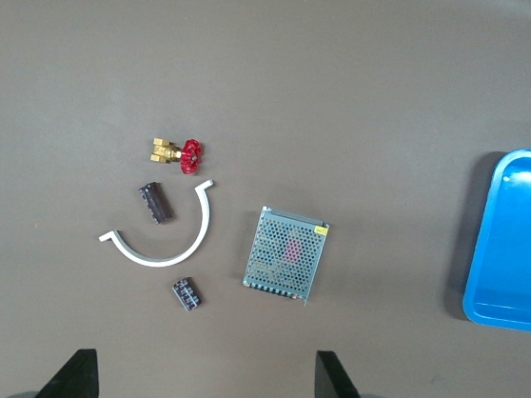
Q: in the end effector's frame, how should the end effector translate to align with the white curved bracket? Report lengths in centimetres.
17.1 to the left, then 1.8 up

Give me the range from the camera to the white curved bracket. Report lengths in centimetres.
57.5

What lateral offset separates the red valve from the gripper's fingertips? Report lengths in centimetres.
4.5 to the left

How far forward of the tool tip is the red valve, along the tool axis? Report lengths in centimetres.
38.1

How much should the hand move up or down, in its own frame, to line up with the red valve? Report lengths in centimetres.
14.4 up

